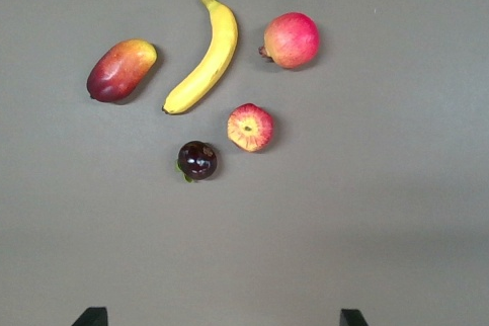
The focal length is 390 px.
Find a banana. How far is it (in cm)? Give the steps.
Location: (208, 58)
Opposite edges: (188, 110), (224, 4)
Size in pixels = √((224 - 188)² + (110 - 4)²) = 112 px
Physical size ≈ 16.6 cm
Depth = focal length · physical size / size in pixels = 390 · 16.6 / 112 = 57.8 cm
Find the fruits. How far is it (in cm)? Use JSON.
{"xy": [196, 160], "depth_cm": 58.6}
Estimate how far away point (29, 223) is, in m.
0.682
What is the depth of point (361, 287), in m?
0.635
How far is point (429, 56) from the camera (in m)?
0.586
